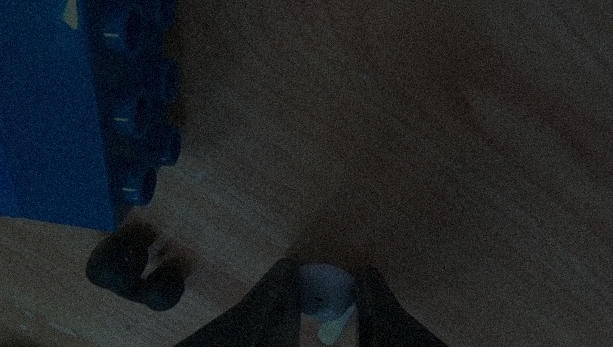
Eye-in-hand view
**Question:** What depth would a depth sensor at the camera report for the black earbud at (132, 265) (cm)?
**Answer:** 14.3 cm.

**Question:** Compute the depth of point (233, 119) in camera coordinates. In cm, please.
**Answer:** 12.9 cm.

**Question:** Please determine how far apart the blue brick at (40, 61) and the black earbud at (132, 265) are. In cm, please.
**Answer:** 6.6 cm.

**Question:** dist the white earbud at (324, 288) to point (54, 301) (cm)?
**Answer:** 8.9 cm.

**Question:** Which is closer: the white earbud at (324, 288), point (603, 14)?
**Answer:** Point (603, 14).

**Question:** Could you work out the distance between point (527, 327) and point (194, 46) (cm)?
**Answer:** 12.0 cm.

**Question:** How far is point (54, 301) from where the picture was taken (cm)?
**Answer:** 17.3 cm.

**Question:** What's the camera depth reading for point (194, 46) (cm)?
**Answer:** 12.1 cm.

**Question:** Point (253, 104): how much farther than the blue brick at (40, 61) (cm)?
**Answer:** 3.3 cm.

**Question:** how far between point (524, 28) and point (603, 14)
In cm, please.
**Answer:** 1.5 cm.

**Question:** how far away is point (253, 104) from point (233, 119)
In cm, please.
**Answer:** 0.7 cm.

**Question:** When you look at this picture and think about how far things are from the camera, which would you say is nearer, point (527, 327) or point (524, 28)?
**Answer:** Point (524, 28).

